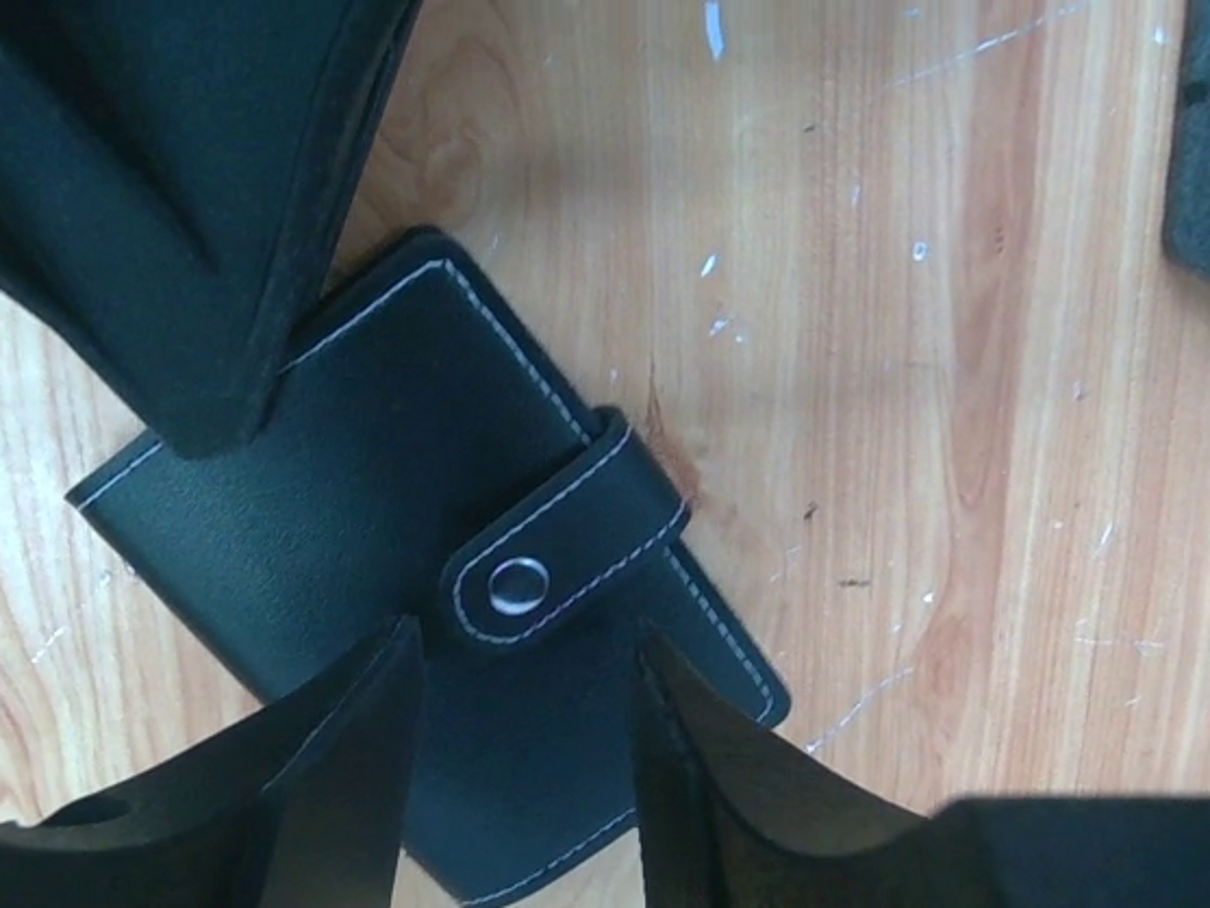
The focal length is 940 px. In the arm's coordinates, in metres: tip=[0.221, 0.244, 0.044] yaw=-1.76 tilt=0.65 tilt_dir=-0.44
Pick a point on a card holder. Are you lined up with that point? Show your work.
Card holder: pixel (444, 498)
Going straight down, the gripper lands at: (516, 635)
Error right in the image ≈ -0.010 m
Error up in the image ≈ 0.022 m
Image right, in the arm's axes = (cos(yaw), sin(yaw)) = (cos(-1.76), sin(-1.76)) = (-0.188, -0.982)
Image up, in the arm's axes = (-sin(yaw), cos(yaw)) = (0.982, -0.188)
Move = error right · image right + error up · image up = -0.010 · (-0.188, -0.982) + 0.022 · (0.982, -0.188) = (0.023, 0.006) m
Goal = tip + move = (0.221, 0.244) + (0.023, 0.006) = (0.244, 0.250) m
Length of the move = √(0.023² + 0.006²) = 0.024 m
Lined up (within 0.02 m)? 0.024 ≥ 0.02, so no
